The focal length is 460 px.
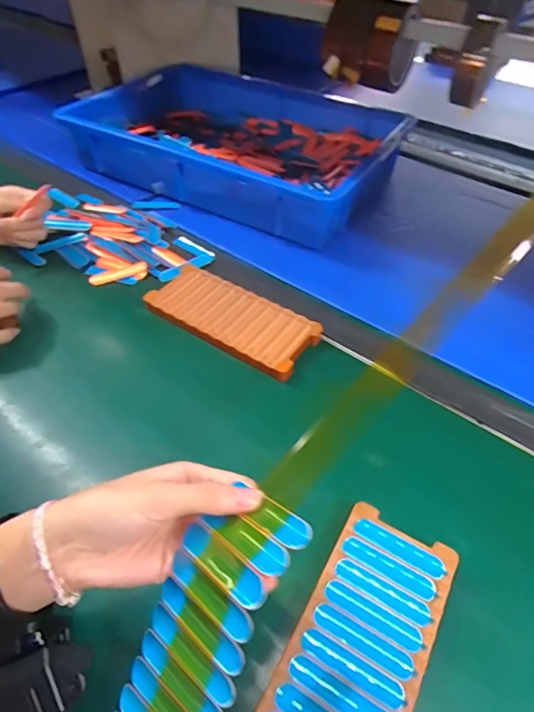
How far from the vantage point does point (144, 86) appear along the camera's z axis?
2.427 feet

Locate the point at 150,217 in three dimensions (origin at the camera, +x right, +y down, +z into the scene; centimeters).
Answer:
(-15.1, -18.1, 59.6)

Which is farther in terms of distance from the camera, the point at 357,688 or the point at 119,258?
the point at 119,258

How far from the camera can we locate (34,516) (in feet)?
0.772

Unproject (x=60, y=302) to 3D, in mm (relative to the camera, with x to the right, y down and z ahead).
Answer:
(-226, -59, 502)

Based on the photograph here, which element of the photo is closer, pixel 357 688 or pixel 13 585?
pixel 13 585

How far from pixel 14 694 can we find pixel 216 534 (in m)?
0.126

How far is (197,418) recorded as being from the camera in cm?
49.2

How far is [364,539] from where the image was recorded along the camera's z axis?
0.317 metres

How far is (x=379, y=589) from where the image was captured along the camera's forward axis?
29.7cm

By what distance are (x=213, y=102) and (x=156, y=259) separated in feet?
1.435

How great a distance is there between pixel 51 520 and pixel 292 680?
16.3 cm

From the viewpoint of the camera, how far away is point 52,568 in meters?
0.228

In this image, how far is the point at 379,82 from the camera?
23.88 inches

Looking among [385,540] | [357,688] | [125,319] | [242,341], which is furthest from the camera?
[125,319]

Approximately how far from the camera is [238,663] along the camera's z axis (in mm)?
201

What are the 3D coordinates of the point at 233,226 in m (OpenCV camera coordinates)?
(-0.043, -0.165, 0.585)

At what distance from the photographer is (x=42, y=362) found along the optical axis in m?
0.434

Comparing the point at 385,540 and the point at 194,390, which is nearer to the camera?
the point at 385,540

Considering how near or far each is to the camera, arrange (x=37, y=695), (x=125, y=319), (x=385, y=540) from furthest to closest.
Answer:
(x=125, y=319) → (x=385, y=540) → (x=37, y=695)

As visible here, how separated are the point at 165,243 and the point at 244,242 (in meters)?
0.104

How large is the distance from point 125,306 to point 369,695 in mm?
407

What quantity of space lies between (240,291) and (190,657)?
0.342m
